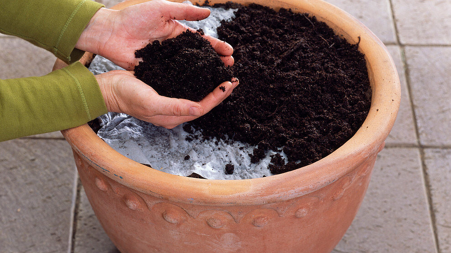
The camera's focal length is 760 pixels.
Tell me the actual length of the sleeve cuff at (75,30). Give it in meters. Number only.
0.095
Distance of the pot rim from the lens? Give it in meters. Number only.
0.981
